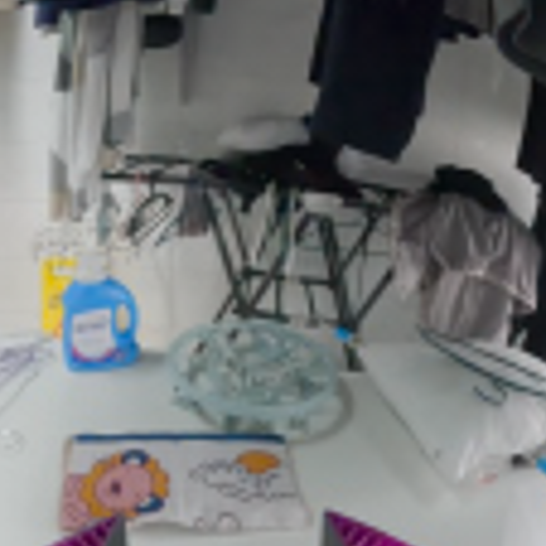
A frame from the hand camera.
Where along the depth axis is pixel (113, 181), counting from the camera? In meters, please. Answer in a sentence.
From where the picture was taken, pixel (113, 181) is about 1.25 metres away.
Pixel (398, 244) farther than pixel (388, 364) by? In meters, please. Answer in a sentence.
Measured from the camera, pixel (398, 244) sits behind pixel (388, 364) by 0.47 metres.
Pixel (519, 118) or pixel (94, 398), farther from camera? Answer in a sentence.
Comparing pixel (94, 398) and pixel (519, 118), the more distant object is pixel (519, 118).
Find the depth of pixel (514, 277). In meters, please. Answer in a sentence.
From the lens, pixel (514, 277) is about 1.28 metres away.
